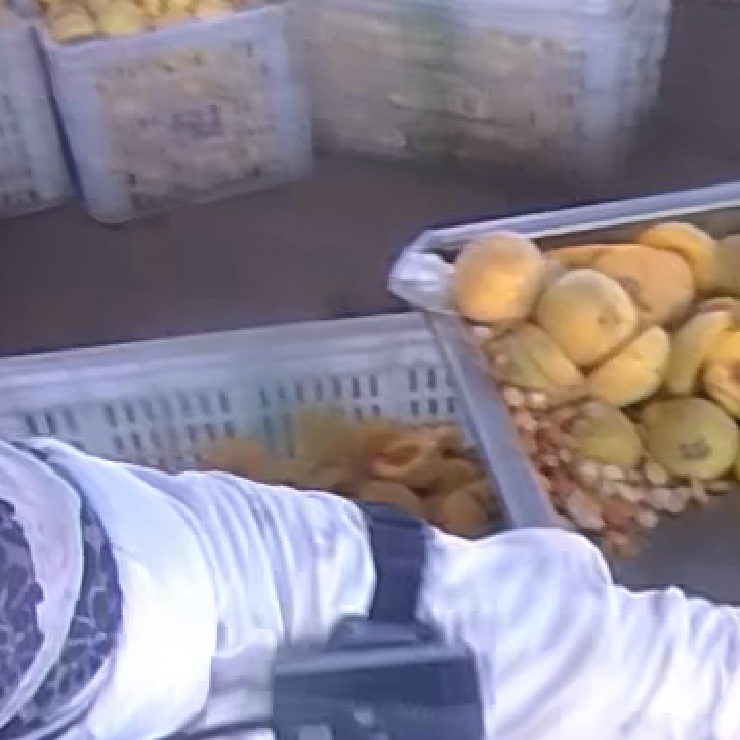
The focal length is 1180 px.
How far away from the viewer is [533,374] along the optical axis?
71.4 centimetres

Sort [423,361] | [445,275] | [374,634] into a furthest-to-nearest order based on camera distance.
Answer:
[423,361] > [445,275] > [374,634]

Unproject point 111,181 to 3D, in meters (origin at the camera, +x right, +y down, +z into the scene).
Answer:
(-0.376, -0.274, 1.766)

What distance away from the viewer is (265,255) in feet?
5.631

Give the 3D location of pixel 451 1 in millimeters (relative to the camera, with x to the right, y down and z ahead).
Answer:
(113, -500, 1627)

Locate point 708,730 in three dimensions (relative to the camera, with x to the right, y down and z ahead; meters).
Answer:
(0.123, 0.132, 0.418)

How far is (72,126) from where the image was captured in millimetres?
1718

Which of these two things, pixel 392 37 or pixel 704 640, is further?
pixel 392 37

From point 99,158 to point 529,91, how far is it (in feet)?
2.059

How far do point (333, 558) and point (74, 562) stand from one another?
0.107 metres

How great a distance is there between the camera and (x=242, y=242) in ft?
5.642

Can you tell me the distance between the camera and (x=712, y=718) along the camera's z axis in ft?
1.361

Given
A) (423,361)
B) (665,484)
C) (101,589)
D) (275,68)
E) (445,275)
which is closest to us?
(101,589)

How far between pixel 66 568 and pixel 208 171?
4.890 feet

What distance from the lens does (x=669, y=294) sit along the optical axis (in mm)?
782

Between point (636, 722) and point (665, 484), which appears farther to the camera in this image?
point (665, 484)

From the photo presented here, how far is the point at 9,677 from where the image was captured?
1.035 feet

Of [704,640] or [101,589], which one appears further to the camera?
[704,640]

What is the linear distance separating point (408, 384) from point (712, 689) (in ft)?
2.261

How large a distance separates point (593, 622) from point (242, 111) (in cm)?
139.9

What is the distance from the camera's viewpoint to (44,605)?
324 millimetres

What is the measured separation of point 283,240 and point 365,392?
67.3 centimetres

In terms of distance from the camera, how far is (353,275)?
1.681 m
